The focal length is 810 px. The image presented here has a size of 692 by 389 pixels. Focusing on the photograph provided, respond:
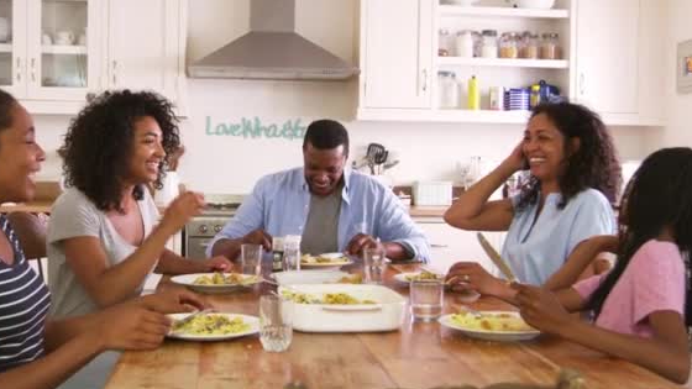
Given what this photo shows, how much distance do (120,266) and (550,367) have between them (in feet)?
3.49

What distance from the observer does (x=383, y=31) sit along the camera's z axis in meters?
4.51

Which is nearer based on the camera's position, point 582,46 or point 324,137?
point 324,137

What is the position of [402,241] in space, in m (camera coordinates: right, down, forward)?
(0.20, 0.16, 2.83)

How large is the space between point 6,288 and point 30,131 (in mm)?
305

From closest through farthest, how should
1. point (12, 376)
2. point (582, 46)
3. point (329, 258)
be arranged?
point (12, 376) → point (329, 258) → point (582, 46)

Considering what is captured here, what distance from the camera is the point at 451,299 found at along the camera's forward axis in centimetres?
203

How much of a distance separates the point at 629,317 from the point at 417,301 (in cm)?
44

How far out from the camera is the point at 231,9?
15.3ft

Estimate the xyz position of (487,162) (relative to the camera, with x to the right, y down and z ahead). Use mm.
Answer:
(842, -191, 4807)

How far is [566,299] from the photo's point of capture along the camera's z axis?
1.82 metres

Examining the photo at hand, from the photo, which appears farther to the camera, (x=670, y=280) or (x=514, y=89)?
(x=514, y=89)

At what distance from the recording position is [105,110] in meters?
2.28

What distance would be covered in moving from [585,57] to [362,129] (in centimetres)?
136

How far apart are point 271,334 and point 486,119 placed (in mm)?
3381

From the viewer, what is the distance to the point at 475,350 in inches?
58.6

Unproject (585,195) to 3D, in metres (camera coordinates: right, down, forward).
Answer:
(0.68, 0.00, 2.30)

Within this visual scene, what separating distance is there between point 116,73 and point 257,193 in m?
1.62

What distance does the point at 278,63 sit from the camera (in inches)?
171

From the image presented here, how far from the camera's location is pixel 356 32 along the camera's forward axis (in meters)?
4.65

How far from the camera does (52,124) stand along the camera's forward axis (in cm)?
458

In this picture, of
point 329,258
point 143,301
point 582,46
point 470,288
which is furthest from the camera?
point 582,46

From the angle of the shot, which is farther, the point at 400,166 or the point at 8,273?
the point at 400,166
